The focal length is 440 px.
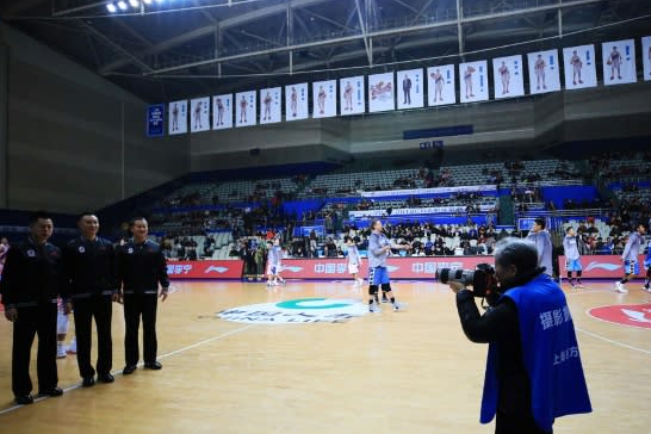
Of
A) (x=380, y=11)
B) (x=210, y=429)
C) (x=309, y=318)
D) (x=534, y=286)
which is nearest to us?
(x=534, y=286)

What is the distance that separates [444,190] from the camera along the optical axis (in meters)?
26.5

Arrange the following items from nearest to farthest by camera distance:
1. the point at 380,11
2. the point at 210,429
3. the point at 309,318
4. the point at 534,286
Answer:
1. the point at 534,286
2. the point at 210,429
3. the point at 309,318
4. the point at 380,11

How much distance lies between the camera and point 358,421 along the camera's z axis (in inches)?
140

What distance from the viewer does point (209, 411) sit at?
395 centimetres

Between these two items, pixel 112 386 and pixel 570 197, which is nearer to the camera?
pixel 112 386

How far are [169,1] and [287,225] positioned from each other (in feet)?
41.3

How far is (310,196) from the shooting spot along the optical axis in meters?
30.9

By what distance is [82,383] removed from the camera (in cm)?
498

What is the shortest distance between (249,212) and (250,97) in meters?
10.8

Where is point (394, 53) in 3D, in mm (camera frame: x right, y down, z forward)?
(3950, -9241, 25235)

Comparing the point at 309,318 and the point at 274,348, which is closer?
the point at 274,348

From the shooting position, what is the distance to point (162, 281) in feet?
18.6

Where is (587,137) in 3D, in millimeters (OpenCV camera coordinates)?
(15014, -4532, 24386)

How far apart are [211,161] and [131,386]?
31417mm

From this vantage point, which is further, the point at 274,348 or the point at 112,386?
the point at 274,348

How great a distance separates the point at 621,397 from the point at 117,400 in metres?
4.76

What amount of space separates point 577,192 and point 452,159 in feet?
30.7

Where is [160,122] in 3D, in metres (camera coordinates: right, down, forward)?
(-7.62, -4.38, 21.62)

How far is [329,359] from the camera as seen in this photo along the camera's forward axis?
5600 millimetres

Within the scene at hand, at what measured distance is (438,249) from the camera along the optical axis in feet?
62.3

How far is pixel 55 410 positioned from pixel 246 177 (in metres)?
31.6

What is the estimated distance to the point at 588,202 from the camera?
2235 cm
